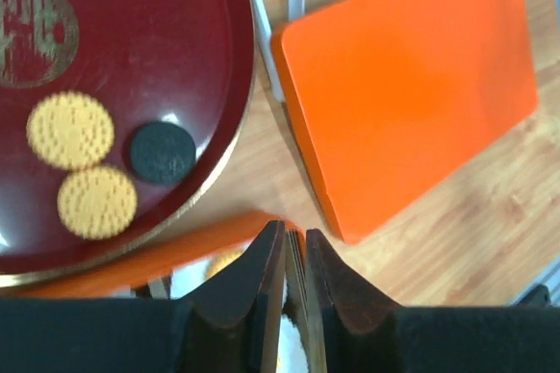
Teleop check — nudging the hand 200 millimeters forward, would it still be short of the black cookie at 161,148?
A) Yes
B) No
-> B
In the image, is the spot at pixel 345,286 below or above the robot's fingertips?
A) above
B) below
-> B
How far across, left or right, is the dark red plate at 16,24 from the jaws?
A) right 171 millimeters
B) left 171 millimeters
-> B
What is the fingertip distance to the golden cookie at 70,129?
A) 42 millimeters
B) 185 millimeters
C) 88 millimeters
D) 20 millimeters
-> B
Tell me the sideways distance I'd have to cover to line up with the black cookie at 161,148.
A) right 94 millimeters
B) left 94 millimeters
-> B
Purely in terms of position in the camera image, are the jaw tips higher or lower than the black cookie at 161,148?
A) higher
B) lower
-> B
